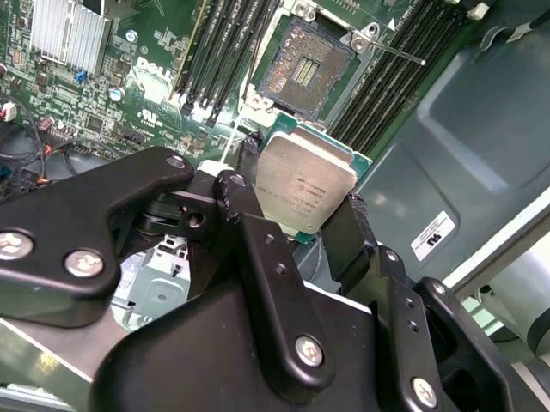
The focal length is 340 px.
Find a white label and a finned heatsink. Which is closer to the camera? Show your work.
White label: pixel (442, 227), depth ≈ 19.5 cm
Finned heatsink: pixel (70, 34), depth ≈ 22.9 cm
Compare the depths: 19.5 < 22.9
Answer: white label
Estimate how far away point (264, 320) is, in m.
0.066
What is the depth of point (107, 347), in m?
0.060
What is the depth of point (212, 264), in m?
0.098
